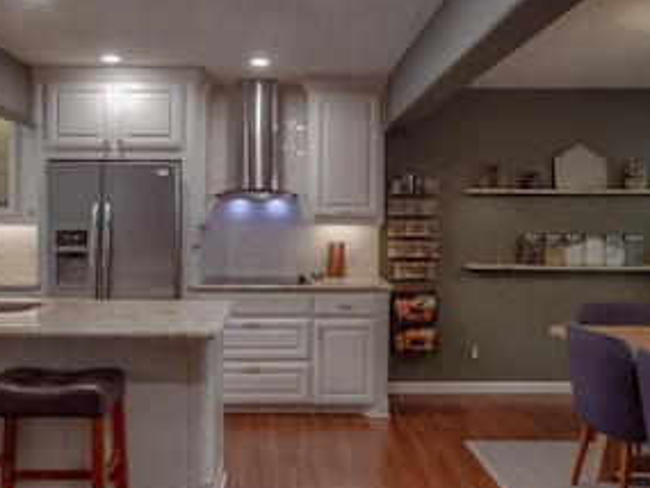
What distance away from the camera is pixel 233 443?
408cm

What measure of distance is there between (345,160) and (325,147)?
19cm

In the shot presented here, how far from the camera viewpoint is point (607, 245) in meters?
5.38

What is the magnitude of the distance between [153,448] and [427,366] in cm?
297

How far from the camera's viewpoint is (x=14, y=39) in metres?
3.78

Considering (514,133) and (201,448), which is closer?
(201,448)

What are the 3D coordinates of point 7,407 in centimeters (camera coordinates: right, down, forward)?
(-118, 60, 238)

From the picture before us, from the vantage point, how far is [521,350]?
17.8 feet

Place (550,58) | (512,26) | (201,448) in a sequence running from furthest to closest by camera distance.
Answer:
(550,58), (201,448), (512,26)

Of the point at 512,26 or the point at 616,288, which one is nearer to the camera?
the point at 512,26

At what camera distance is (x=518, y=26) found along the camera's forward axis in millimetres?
2358

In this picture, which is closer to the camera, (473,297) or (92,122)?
(92,122)

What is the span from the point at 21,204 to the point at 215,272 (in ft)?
5.04

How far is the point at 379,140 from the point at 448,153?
2.30ft

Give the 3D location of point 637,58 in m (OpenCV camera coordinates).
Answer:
(1.98, -1.20, 4.33)

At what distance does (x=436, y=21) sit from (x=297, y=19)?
71 centimetres

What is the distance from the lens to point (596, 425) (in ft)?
10.6

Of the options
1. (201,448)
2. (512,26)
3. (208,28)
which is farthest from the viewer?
(208,28)

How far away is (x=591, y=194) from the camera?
5.35 m

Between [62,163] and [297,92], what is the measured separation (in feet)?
6.01

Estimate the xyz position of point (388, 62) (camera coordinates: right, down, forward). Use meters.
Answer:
(0.42, -1.23, 4.44)

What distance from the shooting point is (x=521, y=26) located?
236cm

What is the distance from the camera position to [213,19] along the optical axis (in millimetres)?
3389
